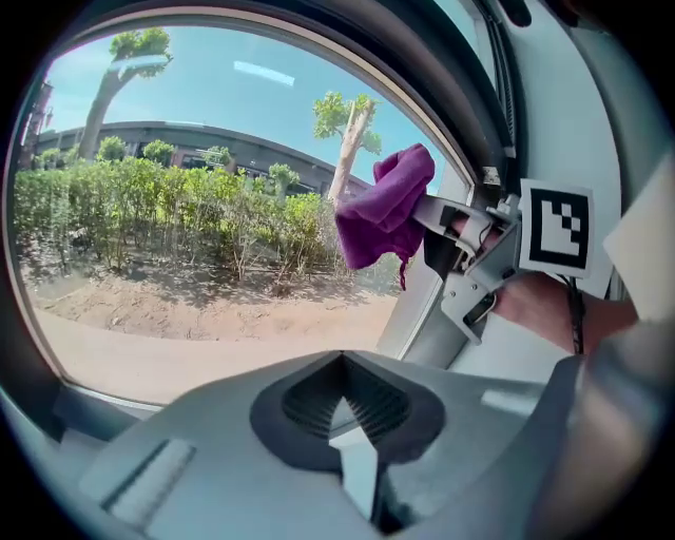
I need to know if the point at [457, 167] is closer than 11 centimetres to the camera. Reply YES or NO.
NO

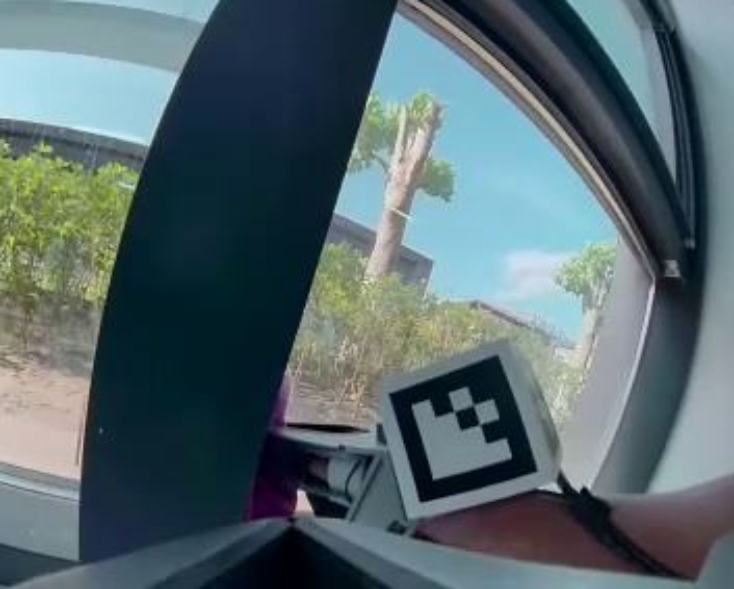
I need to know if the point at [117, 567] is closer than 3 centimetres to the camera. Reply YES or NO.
NO

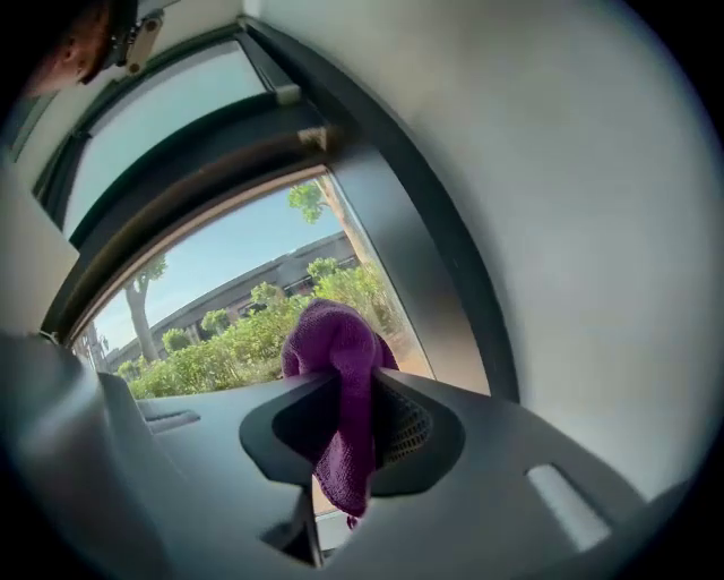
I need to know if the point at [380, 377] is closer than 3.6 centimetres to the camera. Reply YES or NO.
NO

